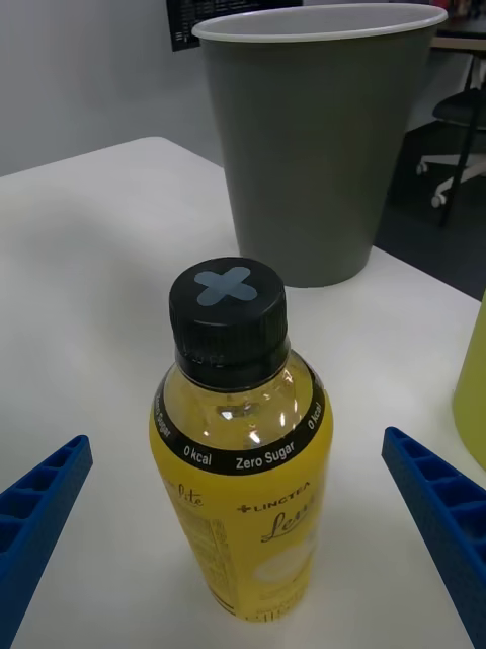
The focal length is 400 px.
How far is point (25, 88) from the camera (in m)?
1.371
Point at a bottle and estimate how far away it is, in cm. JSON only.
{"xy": [242, 440], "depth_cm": 11.1}
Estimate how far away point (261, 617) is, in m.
0.205
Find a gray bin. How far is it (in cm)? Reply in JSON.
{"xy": [311, 129], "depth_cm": 31.0}
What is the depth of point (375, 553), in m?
0.239
